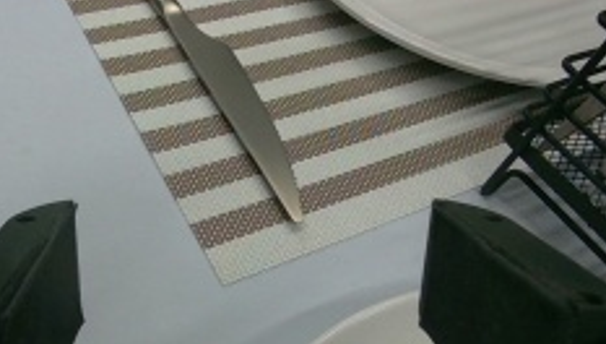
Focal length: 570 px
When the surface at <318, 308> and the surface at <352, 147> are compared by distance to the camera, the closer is the surface at <318, 308>.
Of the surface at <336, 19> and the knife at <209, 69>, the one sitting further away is the surface at <336, 19>.
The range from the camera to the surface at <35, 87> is 8.5 inches.
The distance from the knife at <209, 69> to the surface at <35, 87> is 2.9 inches.
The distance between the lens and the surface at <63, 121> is 8.2 inches.
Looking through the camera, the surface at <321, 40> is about 10.9 inches away.
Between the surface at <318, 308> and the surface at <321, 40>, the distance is 5.6 inches.
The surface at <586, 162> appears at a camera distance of 8.7 inches.
